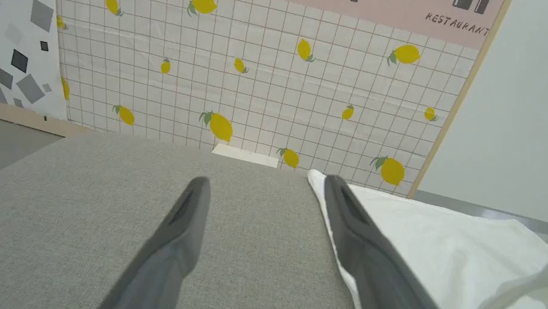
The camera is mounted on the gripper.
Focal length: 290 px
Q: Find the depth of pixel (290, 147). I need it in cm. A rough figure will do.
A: 100 centimetres
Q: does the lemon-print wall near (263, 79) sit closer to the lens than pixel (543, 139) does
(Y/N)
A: Y
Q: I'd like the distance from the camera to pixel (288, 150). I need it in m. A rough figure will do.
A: 1.01 metres
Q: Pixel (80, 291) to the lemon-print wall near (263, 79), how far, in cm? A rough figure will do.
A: 78 centimetres
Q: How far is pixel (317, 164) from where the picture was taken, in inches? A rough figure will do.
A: 40 inches
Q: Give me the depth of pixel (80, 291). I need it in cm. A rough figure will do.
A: 22 centimetres
